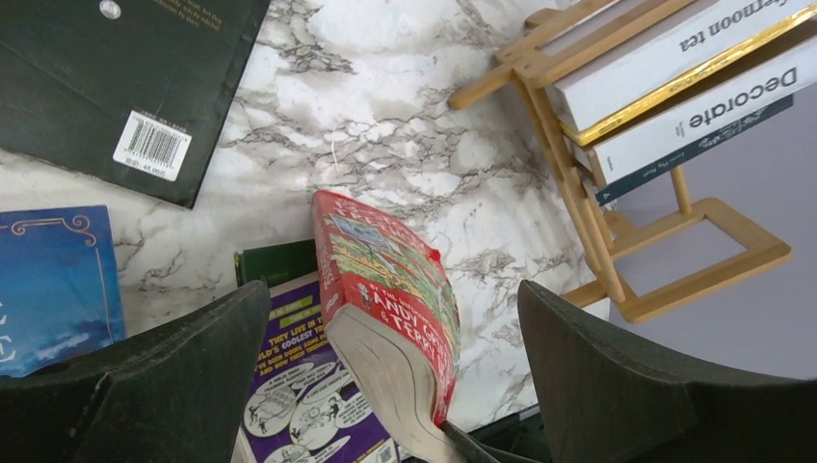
In OpenGL-style texture coordinates with v = 0 at the bottom of the image, which has the greater v, the red cartoon book located at (386,294) or the black book located at (123,68)?
the black book
Compared with the black book located at (123,68), which side edge of the frame is the red cartoon book located at (386,294) farther from, left or right?
left
Assuming the lens faces north, is the black book located at (123,68) east or west of the red cartoon book located at (386,294)?
west
Rotate this image 180 degrees: would the red cartoon book located at (386,294) then appear higher than the black book located at (123,68)?
yes
